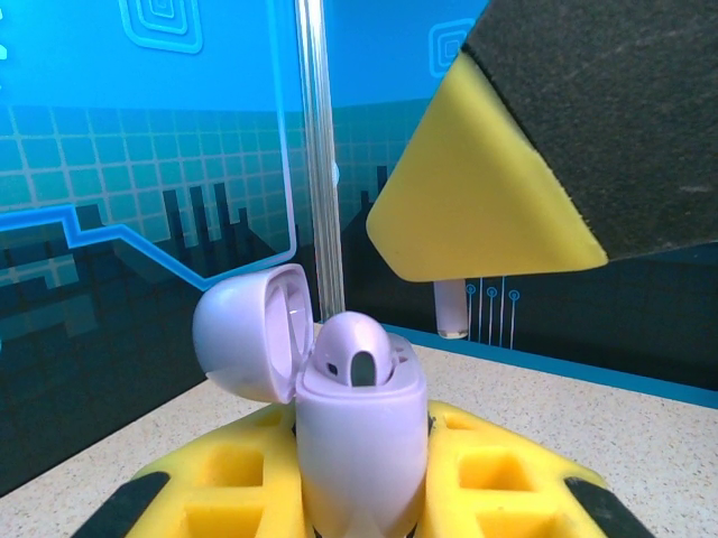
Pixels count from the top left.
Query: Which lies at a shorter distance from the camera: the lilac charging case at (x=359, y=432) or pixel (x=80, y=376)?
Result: The lilac charging case at (x=359, y=432).
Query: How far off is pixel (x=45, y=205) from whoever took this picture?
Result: 0.480 m.
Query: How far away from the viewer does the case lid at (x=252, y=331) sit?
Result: 0.060 m.
